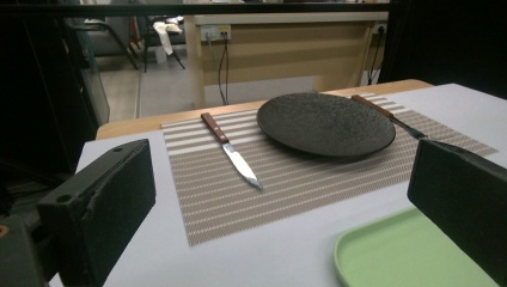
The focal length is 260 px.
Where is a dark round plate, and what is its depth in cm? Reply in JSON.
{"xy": [324, 124], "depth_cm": 42.4}
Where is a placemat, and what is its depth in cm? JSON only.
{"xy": [309, 181], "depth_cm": 31.4}
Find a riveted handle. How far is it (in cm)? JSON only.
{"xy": [206, 116], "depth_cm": 43.6}
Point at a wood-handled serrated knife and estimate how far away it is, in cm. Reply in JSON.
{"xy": [243, 169], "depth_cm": 32.7}
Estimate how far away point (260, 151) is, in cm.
36.7
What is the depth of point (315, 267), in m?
0.22
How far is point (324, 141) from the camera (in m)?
0.38
